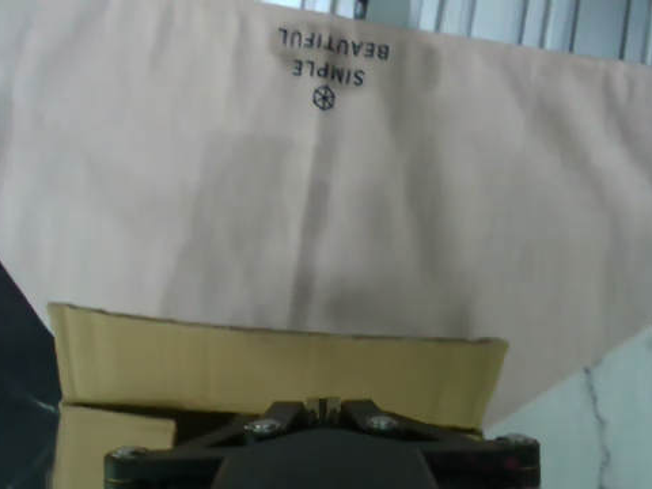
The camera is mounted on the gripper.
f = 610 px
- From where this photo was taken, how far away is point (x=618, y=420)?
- 44.2 centimeters
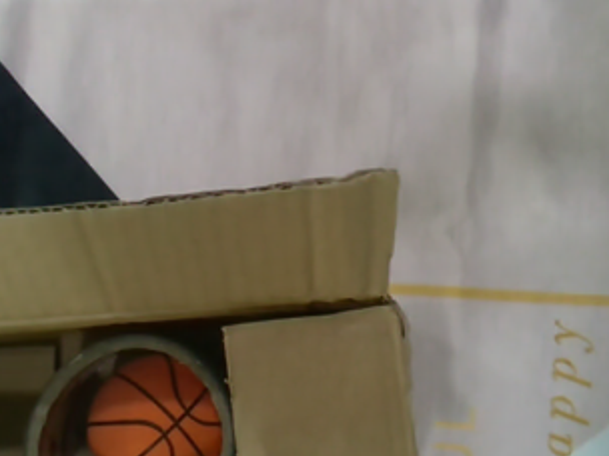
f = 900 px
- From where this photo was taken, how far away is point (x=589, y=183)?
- 42.9 centimeters
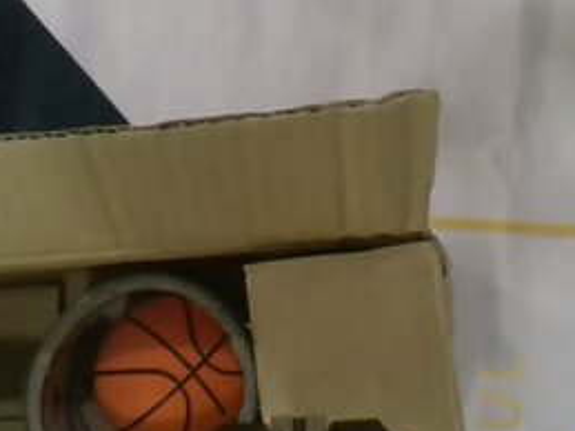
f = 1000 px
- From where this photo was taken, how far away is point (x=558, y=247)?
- 41.9 centimeters
